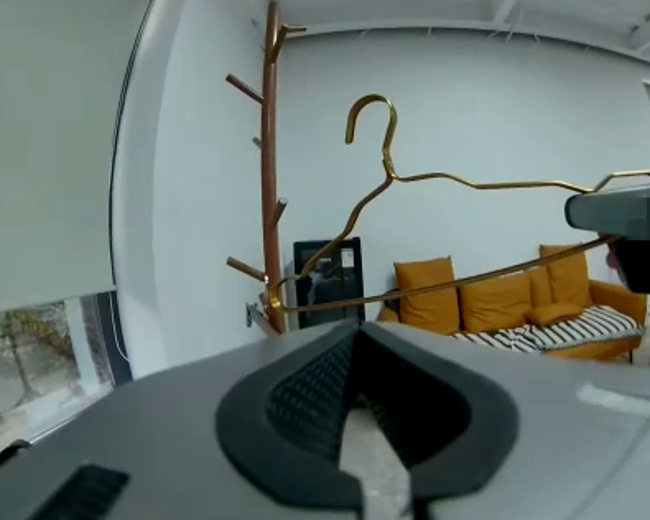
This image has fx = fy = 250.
Q: Locate a coat stand and estimate the distance from the camera (cm).
A: 270,175, 50.2 cm
Q: Camera distance of the spot at 203,285 in cm?
A: 113.6 cm
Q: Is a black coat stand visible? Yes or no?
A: No
